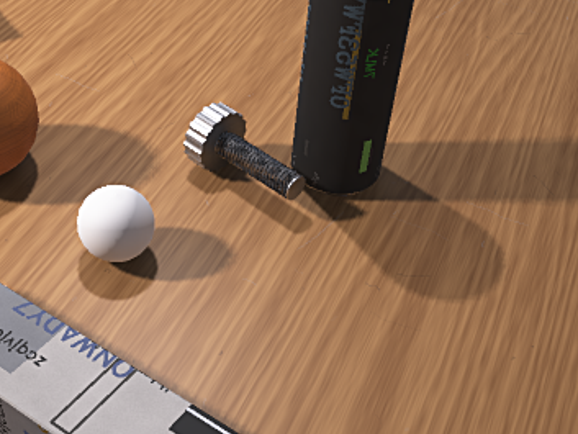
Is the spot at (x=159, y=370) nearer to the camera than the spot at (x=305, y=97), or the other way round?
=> The spot at (x=159, y=370).
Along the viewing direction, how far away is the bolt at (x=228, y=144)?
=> Around 51.6cm.
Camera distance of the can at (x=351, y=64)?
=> Around 46.5cm.
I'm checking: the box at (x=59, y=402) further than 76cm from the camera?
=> No.
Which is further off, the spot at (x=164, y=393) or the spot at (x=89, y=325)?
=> The spot at (x=89, y=325).
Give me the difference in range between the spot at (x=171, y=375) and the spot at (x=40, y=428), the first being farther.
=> Around 7.1cm.
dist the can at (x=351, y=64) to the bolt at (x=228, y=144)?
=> Around 9.1cm.
